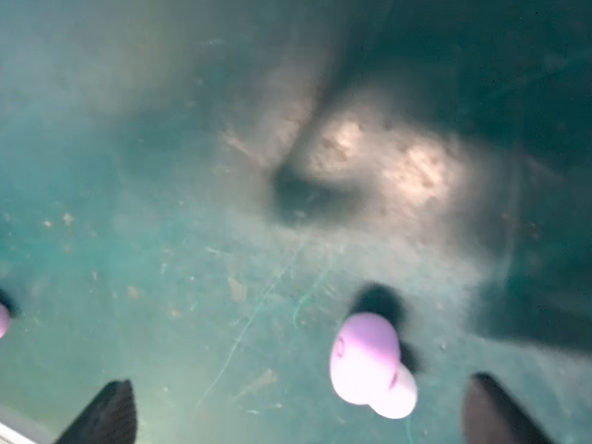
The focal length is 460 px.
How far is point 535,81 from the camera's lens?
3.13 inches

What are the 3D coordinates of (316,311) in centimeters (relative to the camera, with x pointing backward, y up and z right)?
(-13.0, -2.1, 0.5)

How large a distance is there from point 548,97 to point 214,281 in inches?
3.84

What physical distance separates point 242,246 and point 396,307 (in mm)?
42

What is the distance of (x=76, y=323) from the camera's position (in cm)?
18.4

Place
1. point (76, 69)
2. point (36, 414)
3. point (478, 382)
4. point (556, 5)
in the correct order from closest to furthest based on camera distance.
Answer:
point (556, 5) → point (478, 382) → point (76, 69) → point (36, 414)

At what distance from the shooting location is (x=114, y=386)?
94 mm

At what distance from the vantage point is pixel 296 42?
92 mm

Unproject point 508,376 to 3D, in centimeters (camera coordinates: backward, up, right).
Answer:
(-11.7, -3.2, 4.9)

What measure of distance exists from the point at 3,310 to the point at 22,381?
51 mm

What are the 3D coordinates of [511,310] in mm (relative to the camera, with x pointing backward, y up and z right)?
(-107, -17, 47)

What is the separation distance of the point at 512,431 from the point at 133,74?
10.5cm

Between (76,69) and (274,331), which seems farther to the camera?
(274,331)

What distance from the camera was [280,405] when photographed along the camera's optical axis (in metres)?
0.158

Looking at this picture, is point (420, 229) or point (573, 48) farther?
point (420, 229)

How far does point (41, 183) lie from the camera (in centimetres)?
14.9

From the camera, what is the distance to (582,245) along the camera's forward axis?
9.3cm

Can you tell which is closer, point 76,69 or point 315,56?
point 315,56

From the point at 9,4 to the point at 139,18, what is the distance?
43 mm

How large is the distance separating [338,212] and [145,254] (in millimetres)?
68

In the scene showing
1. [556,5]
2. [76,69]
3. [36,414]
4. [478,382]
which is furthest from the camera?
[36,414]

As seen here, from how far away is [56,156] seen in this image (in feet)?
0.457

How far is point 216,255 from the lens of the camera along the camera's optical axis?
0.134 meters
